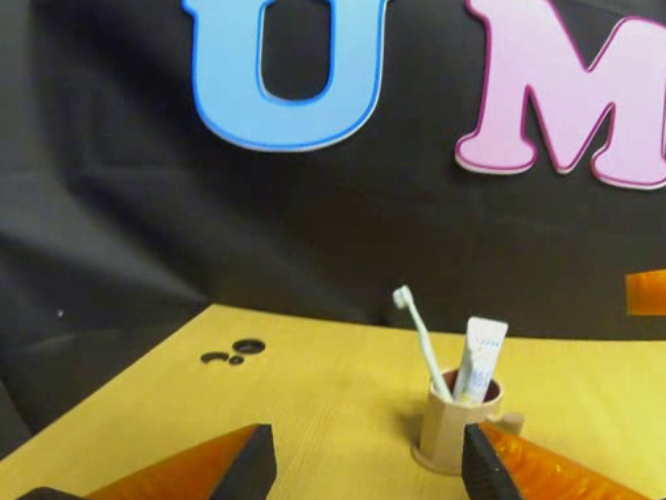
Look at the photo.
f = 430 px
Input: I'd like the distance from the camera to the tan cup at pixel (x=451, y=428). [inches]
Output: 14.7
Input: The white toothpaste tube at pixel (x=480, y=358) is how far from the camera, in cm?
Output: 34.9
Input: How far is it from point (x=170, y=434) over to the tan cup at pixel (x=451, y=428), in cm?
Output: 32.0
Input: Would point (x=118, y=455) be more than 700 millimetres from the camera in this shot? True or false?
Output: false
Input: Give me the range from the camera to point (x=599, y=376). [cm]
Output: 55.8
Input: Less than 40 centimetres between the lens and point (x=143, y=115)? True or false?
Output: false
